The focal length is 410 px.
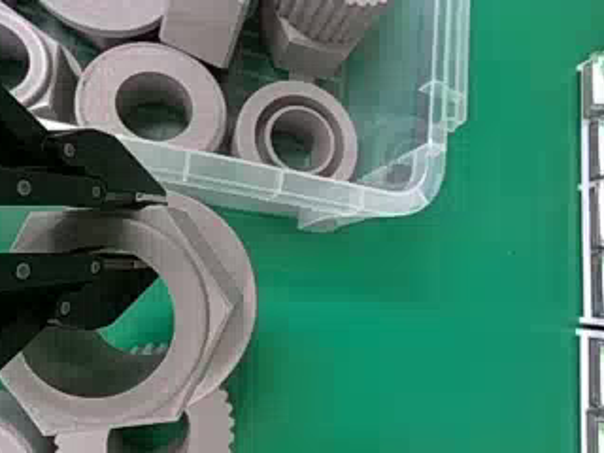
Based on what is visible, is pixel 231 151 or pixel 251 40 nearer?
pixel 231 151

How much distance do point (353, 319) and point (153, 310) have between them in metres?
0.171

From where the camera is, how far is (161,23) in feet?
0.987

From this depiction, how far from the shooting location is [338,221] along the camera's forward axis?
32.5cm

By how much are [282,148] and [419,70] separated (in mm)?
141

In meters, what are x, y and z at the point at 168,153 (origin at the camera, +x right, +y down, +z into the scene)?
(-0.064, -0.035, 0.202)

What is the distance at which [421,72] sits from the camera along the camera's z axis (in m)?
0.275

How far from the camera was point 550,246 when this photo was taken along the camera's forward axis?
45.3 centimetres

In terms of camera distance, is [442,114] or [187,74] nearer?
[442,114]

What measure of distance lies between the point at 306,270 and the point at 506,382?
0.249 m

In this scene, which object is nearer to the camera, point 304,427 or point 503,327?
point 304,427

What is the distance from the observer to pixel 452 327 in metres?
0.401

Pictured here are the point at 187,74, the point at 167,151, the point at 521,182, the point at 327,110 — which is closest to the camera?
the point at 167,151

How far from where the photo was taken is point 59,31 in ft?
1.039

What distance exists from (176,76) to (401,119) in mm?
162

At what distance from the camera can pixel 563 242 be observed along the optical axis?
0.460 m

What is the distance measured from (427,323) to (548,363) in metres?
0.163

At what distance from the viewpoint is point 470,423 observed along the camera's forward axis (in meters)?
0.393

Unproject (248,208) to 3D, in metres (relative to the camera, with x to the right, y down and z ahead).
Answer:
(-0.045, -0.015, 0.347)

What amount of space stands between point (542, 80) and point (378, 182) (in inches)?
13.18

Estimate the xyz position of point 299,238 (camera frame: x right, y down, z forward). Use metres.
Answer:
(-0.002, 0.011, 0.366)

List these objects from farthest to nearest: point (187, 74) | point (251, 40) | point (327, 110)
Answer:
point (251, 40)
point (327, 110)
point (187, 74)

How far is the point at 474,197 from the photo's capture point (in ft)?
1.418
